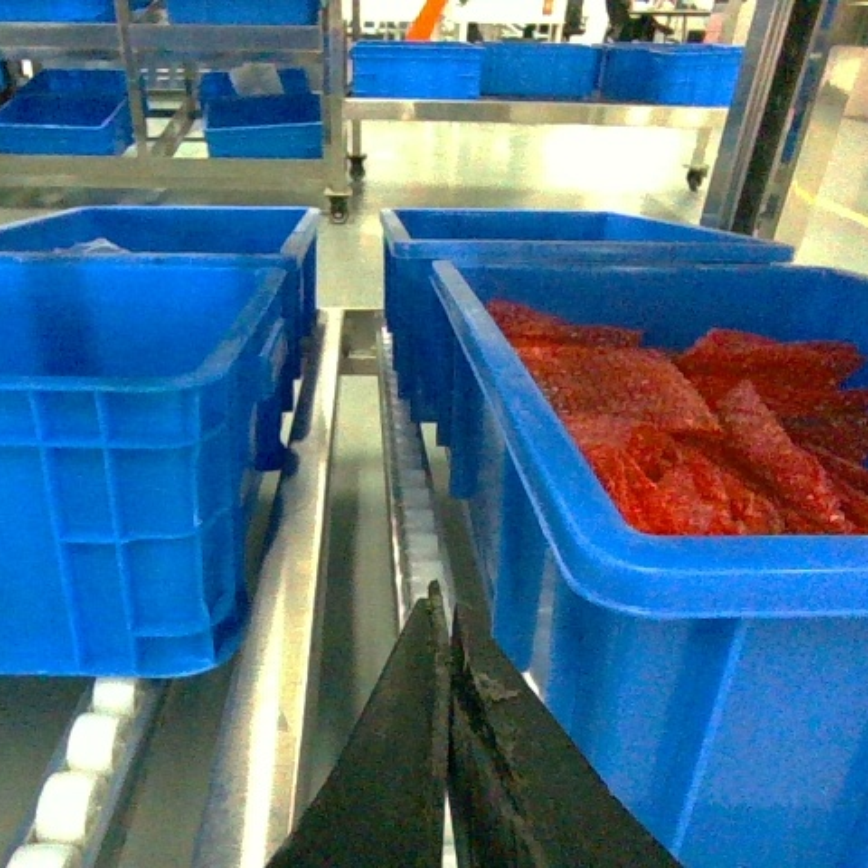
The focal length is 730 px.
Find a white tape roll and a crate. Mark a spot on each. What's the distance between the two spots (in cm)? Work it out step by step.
White tape roll: at (71, 794), depth ≈ 32.3 cm
Crate: at (11, 489), depth ≈ 33.5 cm
Difference in the image plane ≈ 14.0 cm
Depth difference = 33.5 - 32.3 = 1.2 cm
Distance = √(difference in the image plane² + depth difference²) = √(14.0² + 1.2²) = 14.1 cm
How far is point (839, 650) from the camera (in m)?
0.209
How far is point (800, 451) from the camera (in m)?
0.459
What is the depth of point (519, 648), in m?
0.322
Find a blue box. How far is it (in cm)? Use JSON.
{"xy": [735, 679], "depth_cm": 21.3}
